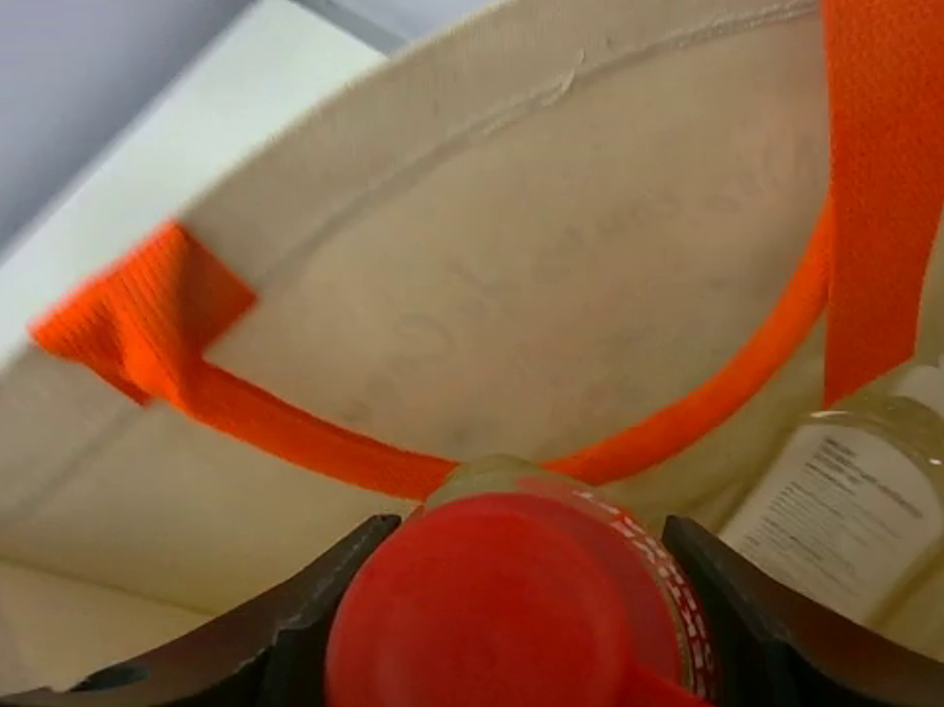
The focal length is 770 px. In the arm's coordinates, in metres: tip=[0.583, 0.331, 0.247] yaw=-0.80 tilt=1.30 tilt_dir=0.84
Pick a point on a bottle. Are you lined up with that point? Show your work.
Bottle: at (864, 496)
Where the gripper would land, going straight down: (645, 659)
Offset right in the image ≈ 0.092 m
Offset up in the image ≈ 0.057 m
Image right, in the arm's axes = (cos(yaw), sin(yaw)) = (cos(-0.80), sin(-0.80)) = (0.697, -0.717)
Image up, in the arm's axes = (-sin(yaw), cos(yaw)) = (0.717, 0.697)
Move = offset right × image right + offset up × image up = 0.092 × (0.697, -0.717) + 0.057 × (0.717, 0.697) = (0.105, -0.026) m
New position = tip + move = (0.583, 0.331) + (0.105, -0.026) = (0.688, 0.305) m
Length of the move = √(0.105² + (-0.026)²) = 0.108 m
Lined up (within 0.02 m)? 0.108 ≥ 0.02, so no
